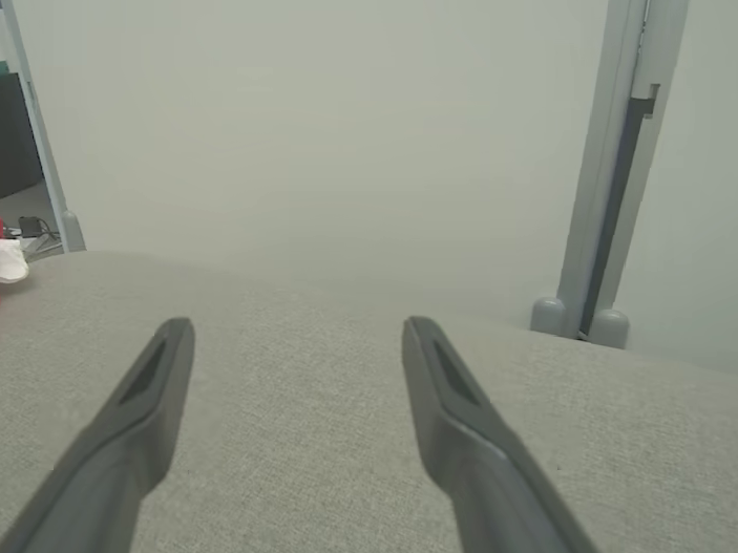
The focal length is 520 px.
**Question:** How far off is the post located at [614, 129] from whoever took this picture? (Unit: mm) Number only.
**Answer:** 620

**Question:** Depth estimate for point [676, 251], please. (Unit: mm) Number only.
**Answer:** 637

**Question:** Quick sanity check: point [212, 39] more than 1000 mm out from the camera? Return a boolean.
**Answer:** false

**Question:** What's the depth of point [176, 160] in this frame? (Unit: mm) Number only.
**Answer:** 883

